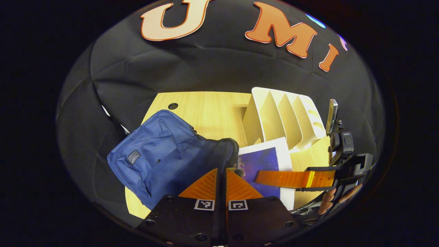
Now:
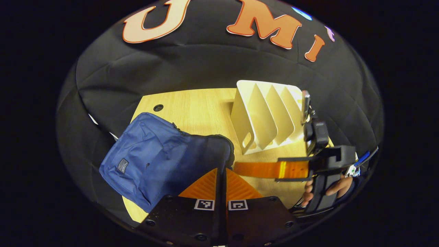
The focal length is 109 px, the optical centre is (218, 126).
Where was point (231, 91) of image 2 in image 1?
[245, 96]
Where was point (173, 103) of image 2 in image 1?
[187, 103]
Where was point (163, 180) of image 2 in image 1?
[169, 178]
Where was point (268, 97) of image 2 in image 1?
[280, 106]
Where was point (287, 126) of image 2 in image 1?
[296, 134]
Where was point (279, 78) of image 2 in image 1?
[292, 87]
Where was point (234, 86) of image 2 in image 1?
[249, 92]
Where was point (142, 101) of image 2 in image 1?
[157, 98]
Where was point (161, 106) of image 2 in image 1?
[176, 105]
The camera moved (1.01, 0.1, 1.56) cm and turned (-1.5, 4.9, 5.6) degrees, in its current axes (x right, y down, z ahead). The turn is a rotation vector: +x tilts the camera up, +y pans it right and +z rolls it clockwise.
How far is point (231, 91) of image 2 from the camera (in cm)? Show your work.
Match in image 1: (245, 96)
Lens distortion: too large to triangulate
Depth by eye ≈ 63.2 cm
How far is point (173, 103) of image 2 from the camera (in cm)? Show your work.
Match in image 1: (187, 103)
Lens distortion: too large to triangulate
Depth by eye ≈ 53.0 cm
